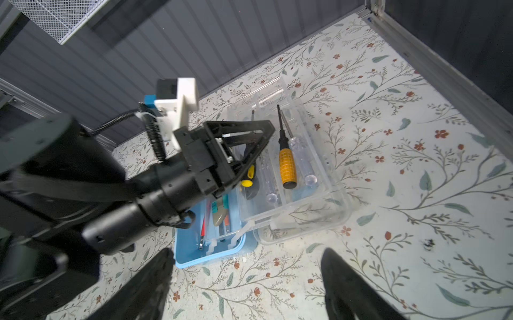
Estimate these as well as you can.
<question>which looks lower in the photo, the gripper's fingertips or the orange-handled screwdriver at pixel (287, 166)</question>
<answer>the gripper's fingertips</answer>
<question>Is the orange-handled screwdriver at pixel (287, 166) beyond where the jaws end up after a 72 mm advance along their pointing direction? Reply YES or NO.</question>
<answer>YES</answer>
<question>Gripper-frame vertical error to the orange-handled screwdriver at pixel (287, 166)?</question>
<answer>37 mm down</answer>
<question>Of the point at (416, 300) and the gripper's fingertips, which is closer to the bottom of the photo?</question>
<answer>the point at (416, 300)</answer>
